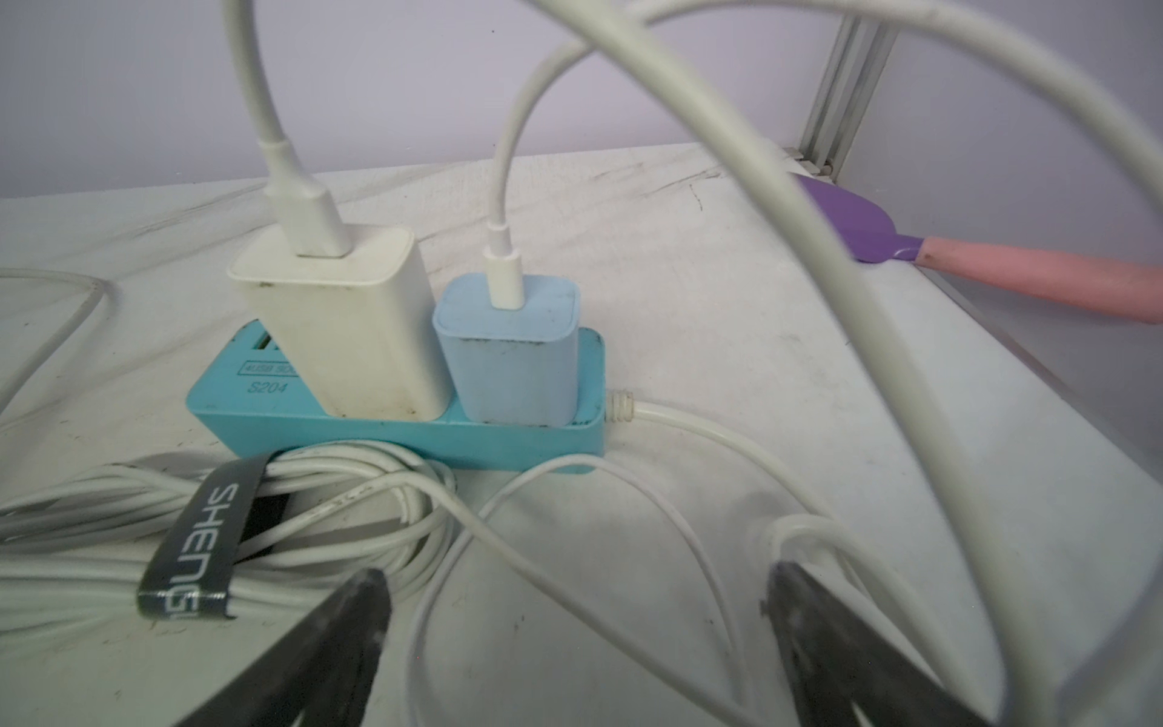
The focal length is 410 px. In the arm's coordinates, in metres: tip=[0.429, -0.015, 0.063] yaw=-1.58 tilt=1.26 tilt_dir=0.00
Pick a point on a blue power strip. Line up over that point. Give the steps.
Blue power strip: pixel (402, 434)
Where the gripper would land: (579, 642)
Error right in the image ≈ -0.067 m
Error up in the image ≈ 0.057 m
Image right, in the arm's axes = (cos(yaw), sin(yaw)) = (cos(-1.58), sin(-1.58)) = (-0.009, -1.000)
Image up, in the arm's axes = (-sin(yaw), cos(yaw)) = (1.000, -0.009)
Move = error right × image right + error up × image up = -0.067 × (-0.009, -1.000) + 0.057 × (1.000, -0.009) = (0.058, 0.066) m
Target = tip + move = (0.429, -0.015) + (0.058, 0.066) = (0.487, 0.051) m
Distance to move = √(0.058² + 0.066²) = 0.088 m
Lined up to begin with (within 0.02 m)? 0.088 ≥ 0.02, so no
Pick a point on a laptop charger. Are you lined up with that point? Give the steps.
Laptop charger: pixel (339, 327)
Where the gripper would land: (579, 642)
Error right in the image ≈ -0.071 m
Error up in the image ≈ 0.058 m
Image right, in the arm's axes = (cos(yaw), sin(yaw)) = (cos(-1.58), sin(-1.58)) = (-0.009, -1.000)
Image up, in the arm's axes = (-sin(yaw), cos(yaw)) = (1.000, -0.009)
Move = error right × image right + error up × image up = -0.071 × (-0.009, -1.000) + 0.058 × (1.000, -0.009) = (0.059, 0.070) m
Target = tip + move = (0.429, -0.015) + (0.059, 0.070) = (0.488, 0.055) m
Distance to move = √(0.059² + 0.070²) = 0.092 m
Lined up (within 0.02 m)? 0.092 ≥ 0.02, so no
